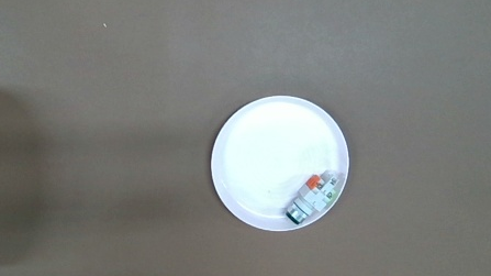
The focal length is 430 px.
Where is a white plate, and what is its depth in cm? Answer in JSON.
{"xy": [280, 140], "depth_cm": 58.0}
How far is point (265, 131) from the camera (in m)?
0.578
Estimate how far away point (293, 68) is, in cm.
56.8
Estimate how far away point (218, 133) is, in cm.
58.4
